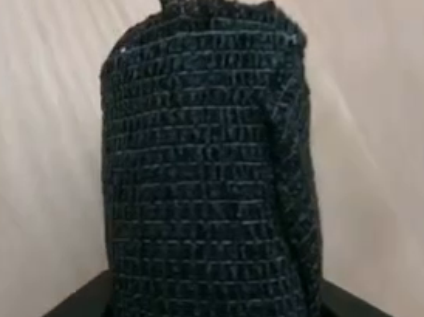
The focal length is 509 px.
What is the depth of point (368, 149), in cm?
13.6
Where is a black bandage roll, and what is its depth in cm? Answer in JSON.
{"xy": [212, 200], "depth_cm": 7.6}
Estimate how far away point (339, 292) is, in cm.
9.1
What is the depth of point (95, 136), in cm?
12.9
